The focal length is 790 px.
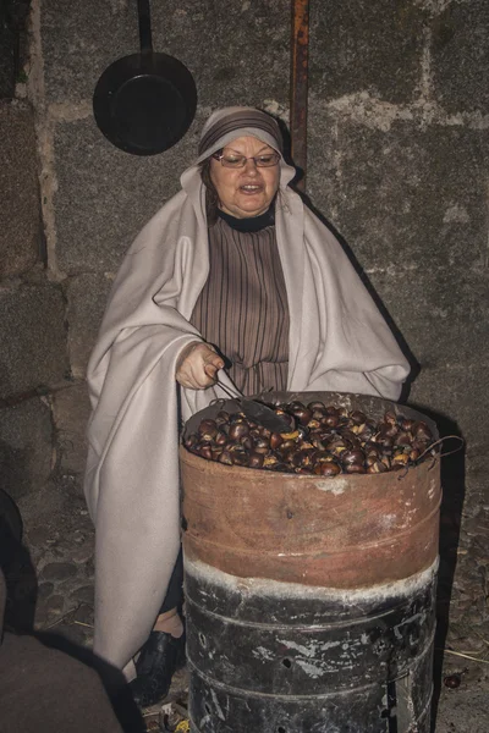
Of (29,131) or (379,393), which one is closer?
(379,393)

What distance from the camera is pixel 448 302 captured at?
5203 millimetres

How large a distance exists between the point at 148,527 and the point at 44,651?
1268 mm

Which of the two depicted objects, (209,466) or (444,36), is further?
(444,36)

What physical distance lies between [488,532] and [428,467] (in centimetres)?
271

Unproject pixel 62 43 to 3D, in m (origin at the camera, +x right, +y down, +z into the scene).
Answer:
(-0.99, -1.76, 4.33)

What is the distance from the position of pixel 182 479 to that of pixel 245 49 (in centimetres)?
289

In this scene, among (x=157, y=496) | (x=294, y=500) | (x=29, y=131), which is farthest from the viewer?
(x=29, y=131)

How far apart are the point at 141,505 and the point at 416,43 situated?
127 inches

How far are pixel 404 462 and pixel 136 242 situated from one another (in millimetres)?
1656

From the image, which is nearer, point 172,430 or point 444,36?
point 172,430

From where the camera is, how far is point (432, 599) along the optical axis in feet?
8.26

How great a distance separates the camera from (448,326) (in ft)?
17.2

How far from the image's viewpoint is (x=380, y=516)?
2270 millimetres

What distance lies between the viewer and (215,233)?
347 cm

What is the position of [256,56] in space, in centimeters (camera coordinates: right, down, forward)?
(7, -175, 447)

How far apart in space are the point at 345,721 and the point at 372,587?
41 centimetres

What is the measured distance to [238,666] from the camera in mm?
2367

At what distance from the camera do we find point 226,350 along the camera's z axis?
135 inches

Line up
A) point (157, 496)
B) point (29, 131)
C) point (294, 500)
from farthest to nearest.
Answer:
point (29, 131) > point (157, 496) > point (294, 500)

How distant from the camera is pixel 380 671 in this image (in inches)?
92.2

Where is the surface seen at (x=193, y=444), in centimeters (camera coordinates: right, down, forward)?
(-16, 25, 257)

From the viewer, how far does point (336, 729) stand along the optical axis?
2.34 metres
